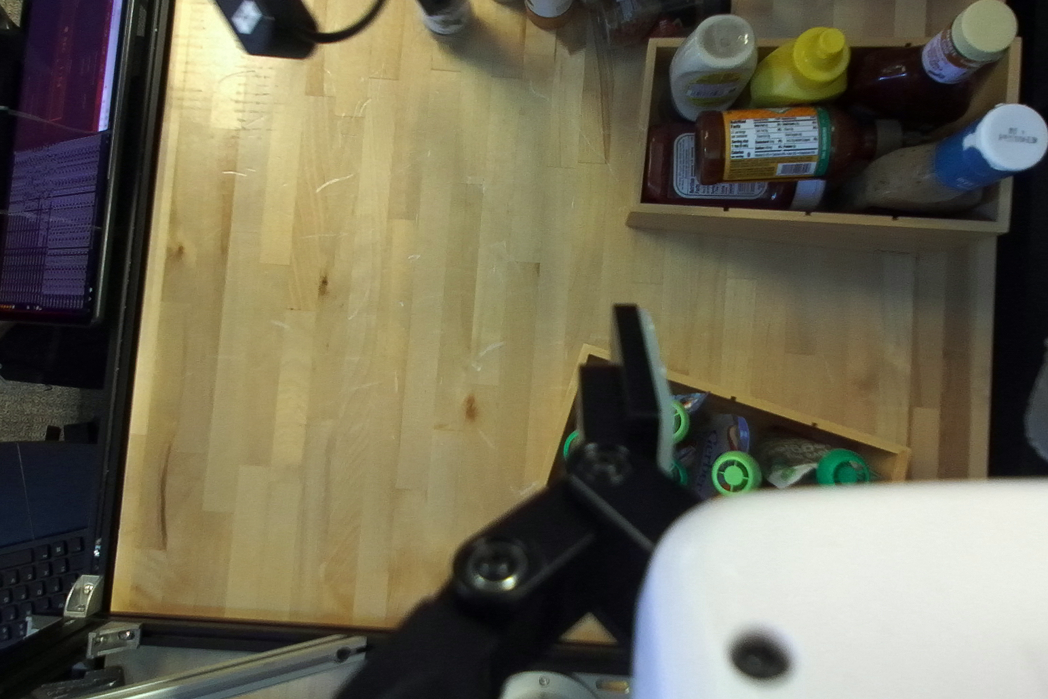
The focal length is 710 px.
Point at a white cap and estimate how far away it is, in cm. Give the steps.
Pixel: (1011, 135)
Endpoints: (984, 116), (1040, 159)
Apparent span = √((1040 − 984)² + (159 − 116)²) = 71 px
Real span ≈ 4.3 cm
Depth = focal length × real span / apparent span = 710 × 4.3 / 71 = 43.0 cm
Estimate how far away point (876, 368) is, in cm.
63.5
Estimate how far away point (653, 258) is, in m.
0.642
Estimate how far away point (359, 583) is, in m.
0.628
